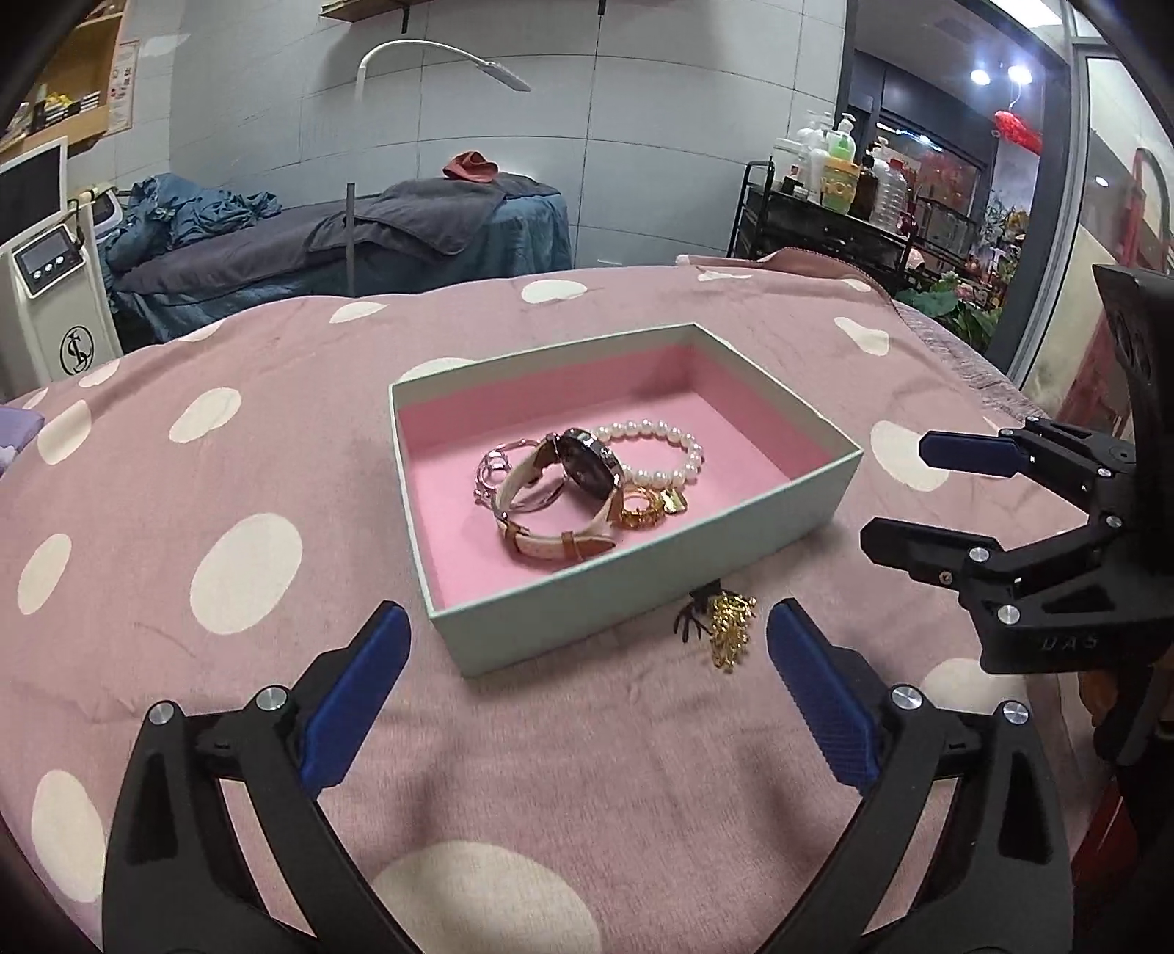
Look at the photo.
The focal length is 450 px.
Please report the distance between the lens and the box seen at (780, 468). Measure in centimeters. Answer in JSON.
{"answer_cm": 24.5}
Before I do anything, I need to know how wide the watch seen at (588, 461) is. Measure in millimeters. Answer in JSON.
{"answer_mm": 59}
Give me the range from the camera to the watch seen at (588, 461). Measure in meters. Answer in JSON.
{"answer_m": 0.207}
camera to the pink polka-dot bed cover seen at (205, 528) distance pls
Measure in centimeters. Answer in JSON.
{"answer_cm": 18.0}
